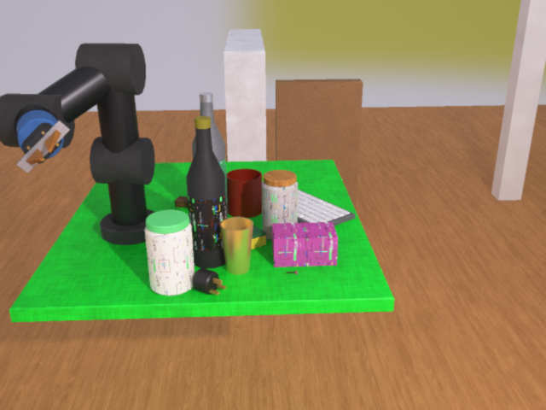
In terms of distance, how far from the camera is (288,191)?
1220 millimetres

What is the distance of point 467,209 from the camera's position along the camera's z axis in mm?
3371

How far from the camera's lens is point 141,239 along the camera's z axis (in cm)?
126.1

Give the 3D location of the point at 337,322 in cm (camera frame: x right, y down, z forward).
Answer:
(26.1, 47.6, 232.5)

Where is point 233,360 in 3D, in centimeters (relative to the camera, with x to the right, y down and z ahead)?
(-14.6, 56.9, 210.9)

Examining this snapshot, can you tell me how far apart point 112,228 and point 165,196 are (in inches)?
11.00

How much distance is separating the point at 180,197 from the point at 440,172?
9.383 feet

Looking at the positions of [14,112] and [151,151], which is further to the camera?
[151,151]

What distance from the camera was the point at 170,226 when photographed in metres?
1.01

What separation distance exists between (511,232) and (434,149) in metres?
1.47

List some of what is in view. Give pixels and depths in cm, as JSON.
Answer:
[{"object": "jar", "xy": [278, 199], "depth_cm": 122.1}, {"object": "bottle", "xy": [206, 199], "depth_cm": 110.2}]

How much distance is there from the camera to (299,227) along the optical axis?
118.8 cm

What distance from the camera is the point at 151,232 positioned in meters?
1.02

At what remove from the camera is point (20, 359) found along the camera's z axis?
2.12 m

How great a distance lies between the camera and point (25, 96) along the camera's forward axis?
3.536 ft

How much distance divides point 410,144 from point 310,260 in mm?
3603

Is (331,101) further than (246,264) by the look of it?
Yes

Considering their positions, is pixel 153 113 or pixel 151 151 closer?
pixel 151 151
